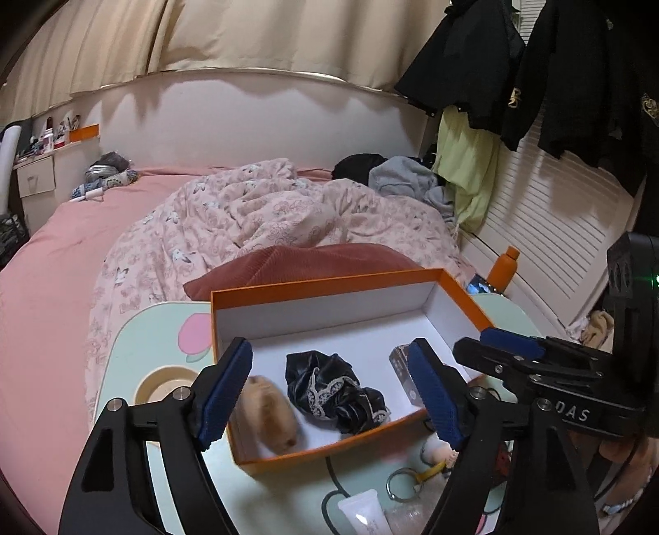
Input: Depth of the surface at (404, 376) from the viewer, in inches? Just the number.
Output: 8.6
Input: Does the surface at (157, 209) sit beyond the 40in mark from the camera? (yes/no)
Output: no
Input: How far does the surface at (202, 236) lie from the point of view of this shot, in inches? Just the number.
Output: 24.2
